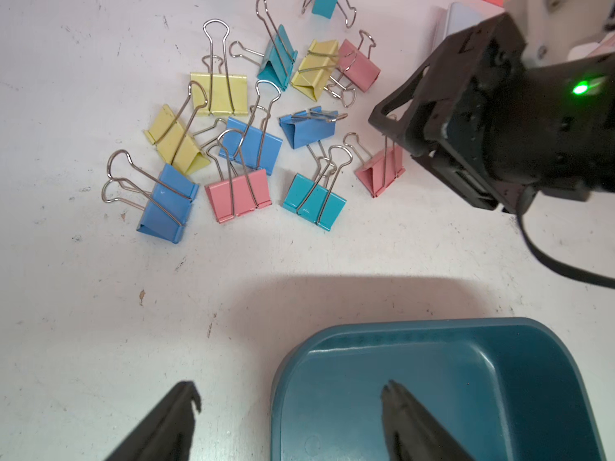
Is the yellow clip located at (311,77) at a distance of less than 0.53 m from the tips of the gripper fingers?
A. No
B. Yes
B
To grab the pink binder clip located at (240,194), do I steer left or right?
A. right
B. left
B
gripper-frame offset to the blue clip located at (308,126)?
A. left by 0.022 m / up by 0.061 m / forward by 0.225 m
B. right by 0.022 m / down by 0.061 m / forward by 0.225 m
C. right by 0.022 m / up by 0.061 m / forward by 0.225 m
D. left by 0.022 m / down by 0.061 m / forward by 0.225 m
C
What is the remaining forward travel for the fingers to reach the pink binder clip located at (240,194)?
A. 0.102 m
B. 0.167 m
B
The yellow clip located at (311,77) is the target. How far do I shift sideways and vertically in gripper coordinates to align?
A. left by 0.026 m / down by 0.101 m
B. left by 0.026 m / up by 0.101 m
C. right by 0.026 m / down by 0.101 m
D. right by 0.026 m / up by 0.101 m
D
